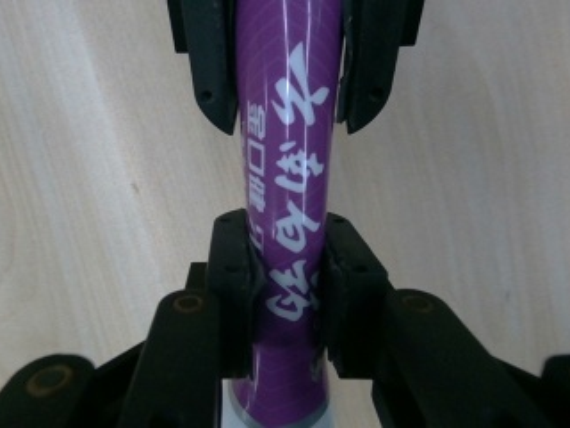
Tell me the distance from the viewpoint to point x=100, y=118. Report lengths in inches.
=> 5.6
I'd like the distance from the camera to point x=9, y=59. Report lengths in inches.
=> 5.4
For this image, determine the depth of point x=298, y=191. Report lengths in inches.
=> 2.8
